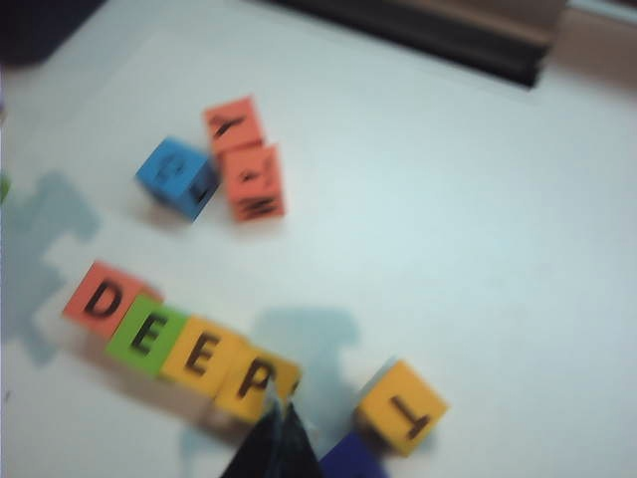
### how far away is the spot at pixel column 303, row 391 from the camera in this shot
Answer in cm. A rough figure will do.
around 40 centimetres

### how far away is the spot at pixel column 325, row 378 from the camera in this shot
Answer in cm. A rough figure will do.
around 40 centimetres

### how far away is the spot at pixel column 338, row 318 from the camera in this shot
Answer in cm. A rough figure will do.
around 42 centimetres

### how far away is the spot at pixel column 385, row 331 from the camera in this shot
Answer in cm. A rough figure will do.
around 41 centimetres

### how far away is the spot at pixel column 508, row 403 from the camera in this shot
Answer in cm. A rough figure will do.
around 39 centimetres

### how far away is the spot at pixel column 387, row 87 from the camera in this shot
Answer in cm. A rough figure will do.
around 51 centimetres

